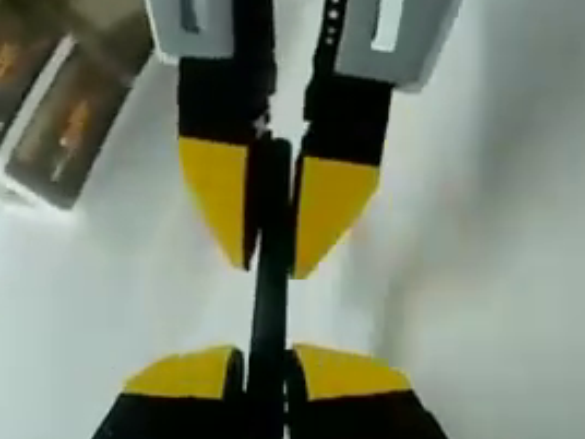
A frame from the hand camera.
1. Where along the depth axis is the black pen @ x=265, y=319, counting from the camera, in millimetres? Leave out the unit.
128
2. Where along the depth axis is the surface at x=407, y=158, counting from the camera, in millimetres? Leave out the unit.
178
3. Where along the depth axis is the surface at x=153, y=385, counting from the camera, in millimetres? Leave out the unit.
88
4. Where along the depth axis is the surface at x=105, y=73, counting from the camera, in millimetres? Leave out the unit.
314
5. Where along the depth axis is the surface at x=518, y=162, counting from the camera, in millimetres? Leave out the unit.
149
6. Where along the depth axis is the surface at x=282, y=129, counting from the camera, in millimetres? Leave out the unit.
228
